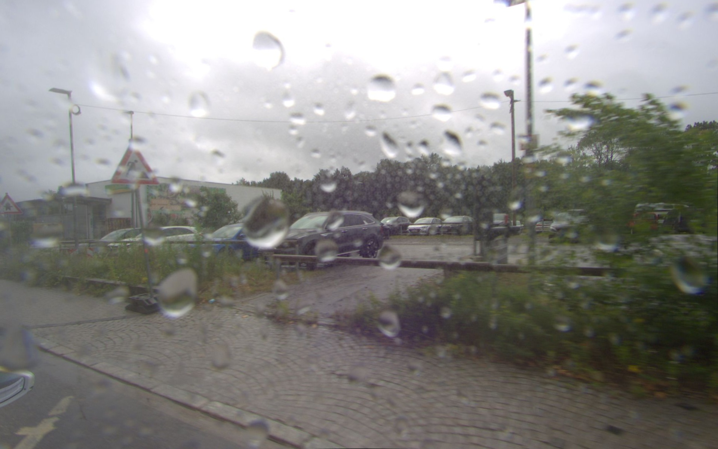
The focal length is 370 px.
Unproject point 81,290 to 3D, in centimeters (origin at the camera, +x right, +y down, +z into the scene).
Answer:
(-662, 136, 874)

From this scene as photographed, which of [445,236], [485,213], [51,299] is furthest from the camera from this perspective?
[445,236]

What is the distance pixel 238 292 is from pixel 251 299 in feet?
1.92

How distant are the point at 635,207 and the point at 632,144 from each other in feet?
2.06

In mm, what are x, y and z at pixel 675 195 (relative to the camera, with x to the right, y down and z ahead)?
(3198, -345, 3710)

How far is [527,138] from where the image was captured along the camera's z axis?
5.36 metres

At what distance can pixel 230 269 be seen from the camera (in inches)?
348

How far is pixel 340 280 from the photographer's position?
29.1 ft

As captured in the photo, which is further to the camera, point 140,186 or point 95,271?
point 95,271

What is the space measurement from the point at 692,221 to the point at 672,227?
0.47 meters

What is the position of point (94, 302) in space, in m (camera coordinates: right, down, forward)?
(-5.66, 1.45, 7.86)

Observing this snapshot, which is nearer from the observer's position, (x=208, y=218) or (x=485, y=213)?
(x=485, y=213)

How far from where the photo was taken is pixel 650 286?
3.15 m

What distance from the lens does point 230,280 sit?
27.2 ft

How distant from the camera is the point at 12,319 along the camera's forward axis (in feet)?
22.2

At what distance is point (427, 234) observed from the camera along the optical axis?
26.4m

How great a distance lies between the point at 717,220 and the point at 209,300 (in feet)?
24.0

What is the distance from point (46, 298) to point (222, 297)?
4618 millimetres

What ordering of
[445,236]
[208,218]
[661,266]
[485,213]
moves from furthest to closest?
[208,218] → [445,236] → [485,213] → [661,266]

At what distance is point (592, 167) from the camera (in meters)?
4.23

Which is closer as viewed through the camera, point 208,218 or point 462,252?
point 462,252

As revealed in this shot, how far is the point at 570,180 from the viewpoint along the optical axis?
406 cm

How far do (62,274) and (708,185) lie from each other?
43.7 ft
